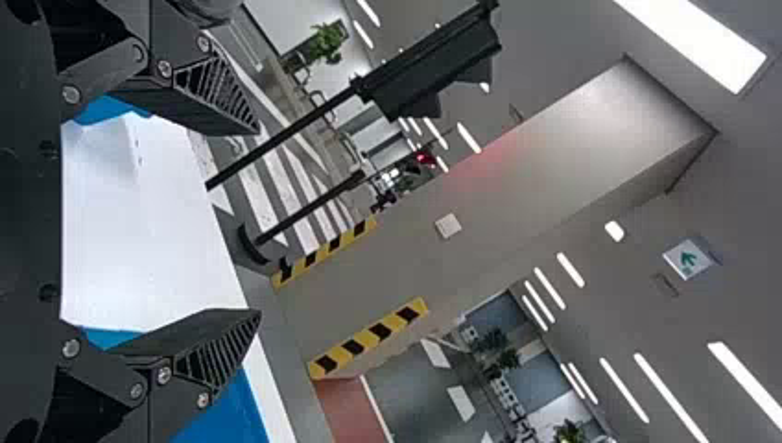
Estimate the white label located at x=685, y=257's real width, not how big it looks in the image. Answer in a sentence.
From the image, the width of the white label located at x=685, y=257 is estimated at 24.5 centimeters.

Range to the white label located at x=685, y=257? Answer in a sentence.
Relative to the camera, the white label located at x=685, y=257 sits at a depth of 287.2 centimeters.

